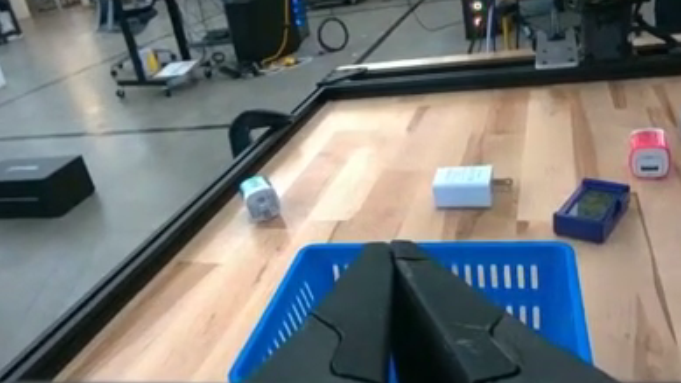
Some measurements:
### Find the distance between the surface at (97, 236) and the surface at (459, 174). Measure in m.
2.252 m

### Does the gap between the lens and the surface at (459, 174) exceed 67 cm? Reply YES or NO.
NO

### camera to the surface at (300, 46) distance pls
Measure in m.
4.356 m

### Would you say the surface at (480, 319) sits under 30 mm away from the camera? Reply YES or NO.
NO

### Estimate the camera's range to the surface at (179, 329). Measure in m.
0.393 m

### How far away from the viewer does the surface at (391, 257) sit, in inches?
3.8 in

